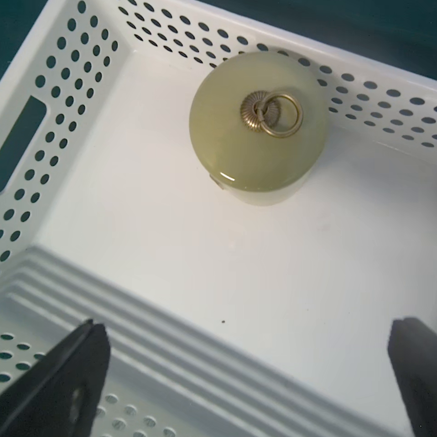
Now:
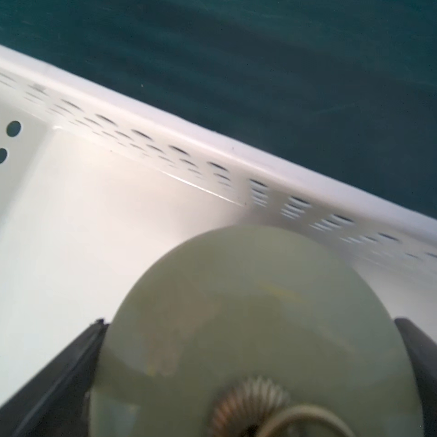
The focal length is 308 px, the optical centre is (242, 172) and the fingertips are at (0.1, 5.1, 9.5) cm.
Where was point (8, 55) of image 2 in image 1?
out of view
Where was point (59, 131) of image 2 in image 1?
[136, 53]
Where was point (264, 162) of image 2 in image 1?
[269, 29]
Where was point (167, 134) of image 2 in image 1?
[219, 20]
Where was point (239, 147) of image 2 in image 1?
[256, 23]
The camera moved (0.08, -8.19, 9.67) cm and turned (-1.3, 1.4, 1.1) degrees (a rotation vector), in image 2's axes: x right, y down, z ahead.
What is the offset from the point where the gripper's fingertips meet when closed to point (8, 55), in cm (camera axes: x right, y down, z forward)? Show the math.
In image 1: out of view, so can't triangulate
Estimated depth ≈ 10.0 cm
Right of the camera ≈ -7.6 cm
Down from the camera ≈ -3.5 cm
From the fingertips = (right, down, depth) − fingertips = (-7.6, -3.5, 10.0) − (0.1, 5.1, 9.5) = (-7.7, -8.6, 0.5) cm
Is that point where the fingertips would close? no
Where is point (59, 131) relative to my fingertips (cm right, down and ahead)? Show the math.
In image 1: (136, 53)
Lens distortion: small, but non-square pixels can throw off triangulation
Estimated depth ≈ 17.6 cm
Right of the camera = (x − centre x) × depth / focal length = (59 − 242) × 17.6 / 308 = -10.5 cm
Down from the camera = (y − centre y) × depth / focal length = (131 − 172) × 17.6 / 308 = -2.3 cm
From the fingertips = (right, down, depth) − fingertips = (-10.5, -2.3, 17.6) − (0.1, 5.1, 9.5) = (-10.6, -7.4, 8.1) cm
Is that point where the fingertips would close? no
